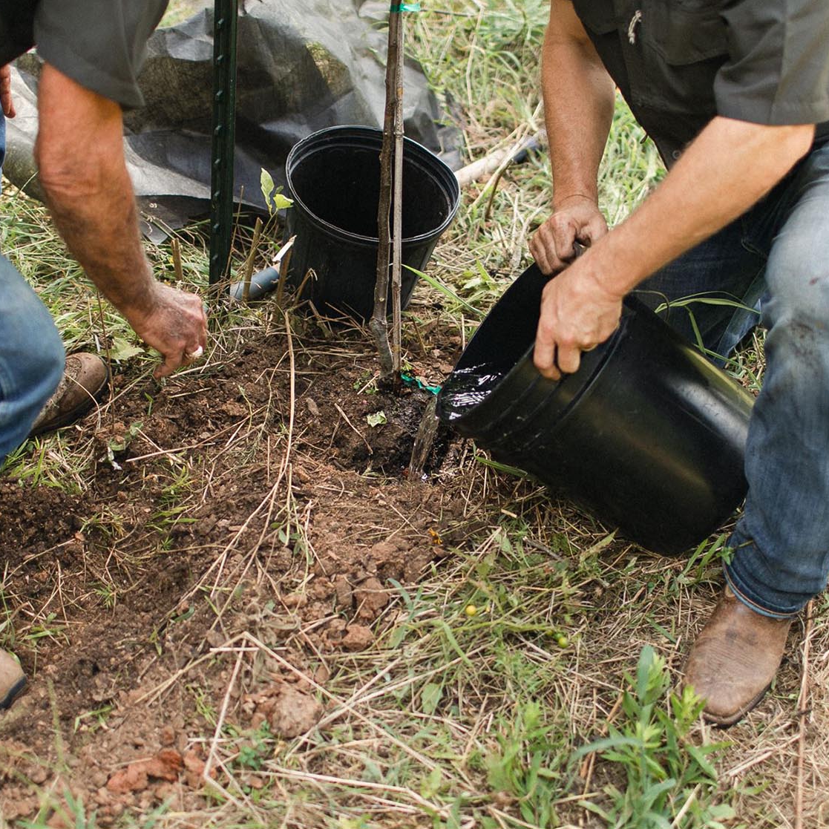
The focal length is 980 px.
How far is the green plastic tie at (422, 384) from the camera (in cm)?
251.8
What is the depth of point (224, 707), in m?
1.794
